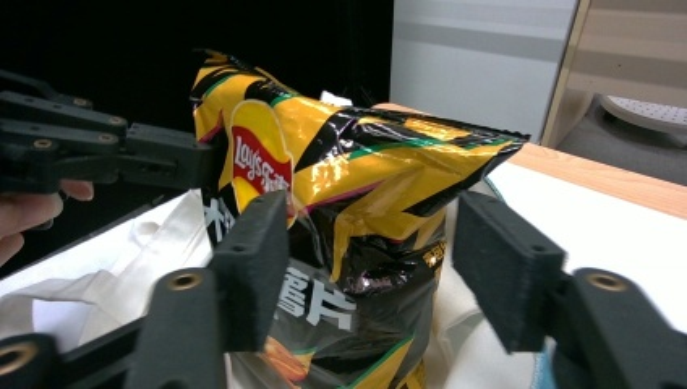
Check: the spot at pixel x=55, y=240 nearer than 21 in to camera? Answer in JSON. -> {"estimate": false}
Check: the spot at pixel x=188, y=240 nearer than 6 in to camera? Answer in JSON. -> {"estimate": false}
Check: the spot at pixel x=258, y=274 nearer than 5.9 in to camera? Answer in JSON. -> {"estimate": true}
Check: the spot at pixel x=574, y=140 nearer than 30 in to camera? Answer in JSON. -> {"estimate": false}
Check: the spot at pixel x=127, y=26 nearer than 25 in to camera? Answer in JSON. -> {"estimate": false}
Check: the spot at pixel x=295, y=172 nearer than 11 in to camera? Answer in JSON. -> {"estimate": true}
